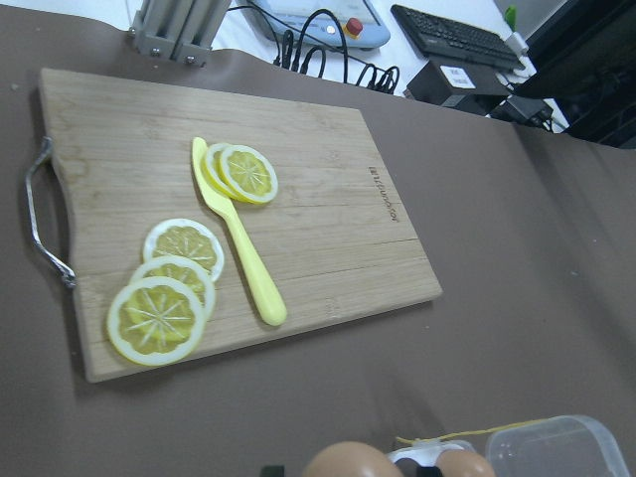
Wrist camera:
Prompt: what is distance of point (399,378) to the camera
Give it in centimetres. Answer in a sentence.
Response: It's about 40.9 centimeters away.

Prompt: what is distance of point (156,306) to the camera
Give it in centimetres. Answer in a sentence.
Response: It's about 29.6 centimeters away.

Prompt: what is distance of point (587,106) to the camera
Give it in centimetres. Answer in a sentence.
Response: It's about 104.0 centimeters away.

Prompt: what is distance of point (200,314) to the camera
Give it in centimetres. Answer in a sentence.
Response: It's about 30.9 centimeters away.

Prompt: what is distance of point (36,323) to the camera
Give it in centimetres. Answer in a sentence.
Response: It's about 27.8 centimeters away.

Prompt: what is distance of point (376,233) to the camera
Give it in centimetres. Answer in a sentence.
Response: It's about 46.0 centimeters away.

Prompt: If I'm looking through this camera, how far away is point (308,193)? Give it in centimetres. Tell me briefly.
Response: Around 43.6 centimeters.

